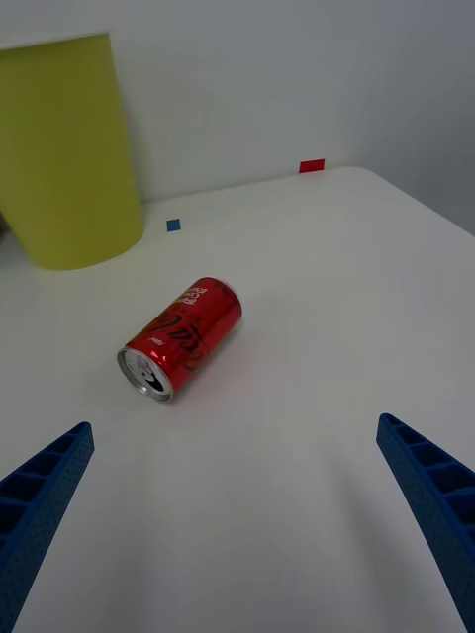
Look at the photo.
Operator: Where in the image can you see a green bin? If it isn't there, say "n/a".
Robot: (64,148)
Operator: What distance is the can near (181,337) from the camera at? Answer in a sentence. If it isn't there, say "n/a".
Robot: The camera's distance to the can near (181,337) comes out to 287 mm.
